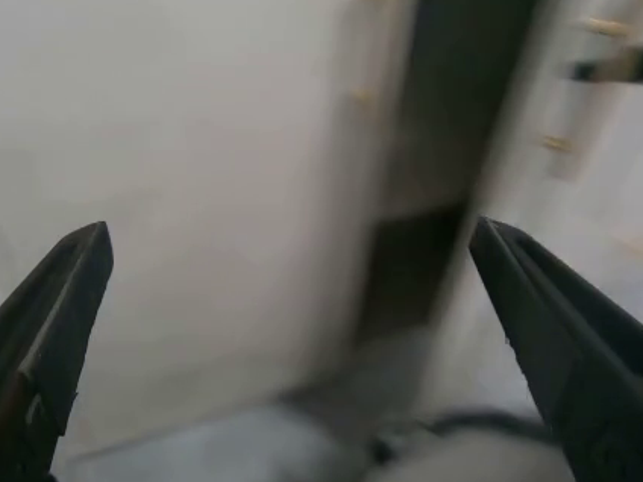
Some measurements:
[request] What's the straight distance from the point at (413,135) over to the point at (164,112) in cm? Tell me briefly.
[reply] Best guess: 24.9 cm.
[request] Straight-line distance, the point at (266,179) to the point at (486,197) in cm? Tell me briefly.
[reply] Estimated: 30.2 cm.
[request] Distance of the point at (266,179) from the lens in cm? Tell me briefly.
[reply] Approximately 44.5 cm.
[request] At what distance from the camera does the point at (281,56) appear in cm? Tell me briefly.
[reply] Estimated at 37.9 cm.
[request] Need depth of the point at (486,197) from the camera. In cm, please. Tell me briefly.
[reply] Depth: 62.4 cm.
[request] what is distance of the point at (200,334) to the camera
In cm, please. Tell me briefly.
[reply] About 53.7 cm from the camera.
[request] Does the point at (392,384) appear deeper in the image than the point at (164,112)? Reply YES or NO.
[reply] YES
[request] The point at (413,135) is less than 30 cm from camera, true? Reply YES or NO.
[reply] NO
